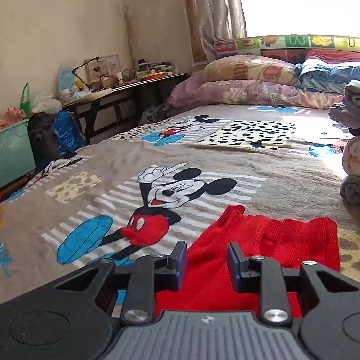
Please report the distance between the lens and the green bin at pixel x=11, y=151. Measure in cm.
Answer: 105
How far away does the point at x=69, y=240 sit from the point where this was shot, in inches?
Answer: 14
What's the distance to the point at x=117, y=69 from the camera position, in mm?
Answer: 1997
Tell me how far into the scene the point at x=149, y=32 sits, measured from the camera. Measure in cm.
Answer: 189
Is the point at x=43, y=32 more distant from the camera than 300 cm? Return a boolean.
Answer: false
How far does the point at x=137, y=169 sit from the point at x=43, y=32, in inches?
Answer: 68
